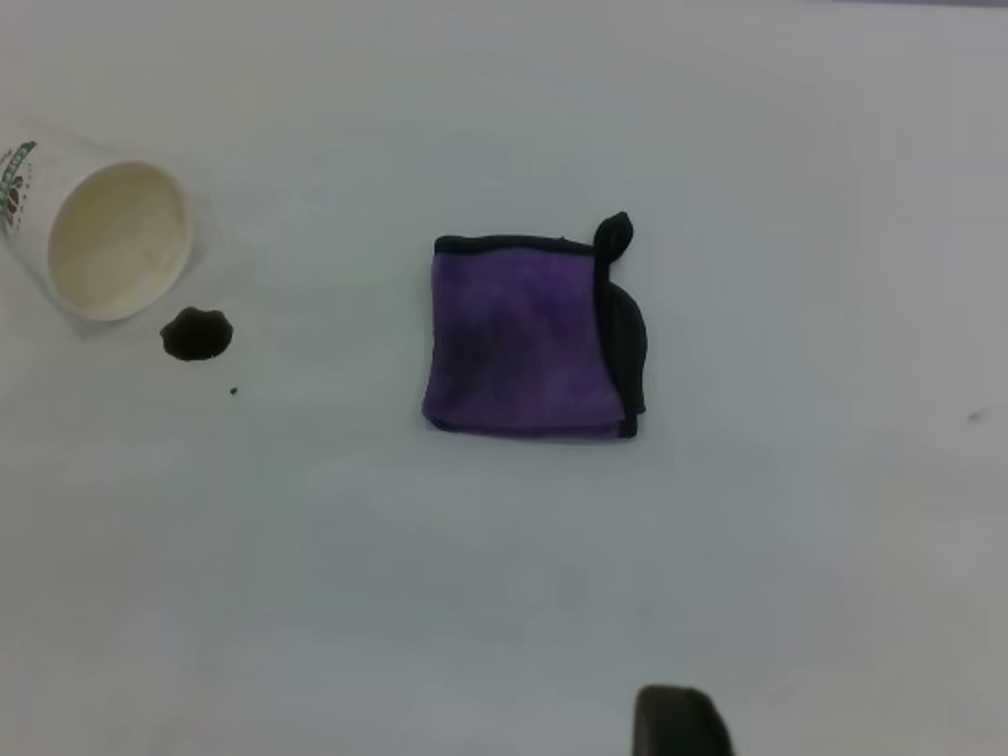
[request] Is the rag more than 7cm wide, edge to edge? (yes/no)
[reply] yes
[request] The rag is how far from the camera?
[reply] around 58cm
